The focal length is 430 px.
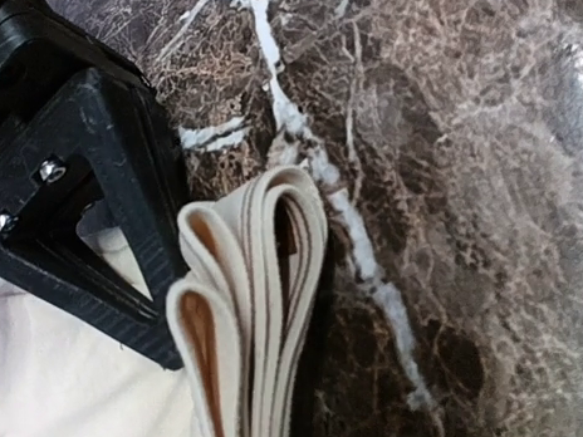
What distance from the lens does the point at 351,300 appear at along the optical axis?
104mm

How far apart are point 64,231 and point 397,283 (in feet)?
0.328

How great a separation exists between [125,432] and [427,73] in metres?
0.156

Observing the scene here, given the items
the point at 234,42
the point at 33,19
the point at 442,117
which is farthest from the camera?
the point at 234,42

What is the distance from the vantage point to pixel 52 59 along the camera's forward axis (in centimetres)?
8.1

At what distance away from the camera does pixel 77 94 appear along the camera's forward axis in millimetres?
89

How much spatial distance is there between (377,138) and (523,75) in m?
0.041

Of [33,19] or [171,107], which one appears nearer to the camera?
[33,19]

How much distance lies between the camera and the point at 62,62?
84 mm

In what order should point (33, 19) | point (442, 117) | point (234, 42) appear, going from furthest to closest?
1. point (234, 42)
2. point (442, 117)
3. point (33, 19)

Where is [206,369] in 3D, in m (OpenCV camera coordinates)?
(-0.017, 0.032, 0.085)

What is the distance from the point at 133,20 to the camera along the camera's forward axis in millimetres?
183

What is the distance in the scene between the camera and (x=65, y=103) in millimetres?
90

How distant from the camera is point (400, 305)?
9.8 cm

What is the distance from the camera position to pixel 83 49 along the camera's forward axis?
9.3 cm

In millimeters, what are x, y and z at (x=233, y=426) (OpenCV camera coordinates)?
(-11, 40, 76)

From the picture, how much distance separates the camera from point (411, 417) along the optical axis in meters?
0.091

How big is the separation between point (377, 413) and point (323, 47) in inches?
3.99

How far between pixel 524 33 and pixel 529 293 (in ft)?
0.204

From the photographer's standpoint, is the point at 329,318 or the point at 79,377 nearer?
the point at 329,318

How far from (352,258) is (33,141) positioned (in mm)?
85

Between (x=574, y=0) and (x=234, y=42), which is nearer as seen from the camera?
(x=574, y=0)

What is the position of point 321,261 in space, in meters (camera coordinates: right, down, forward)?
(0.007, 0.010, 0.103)
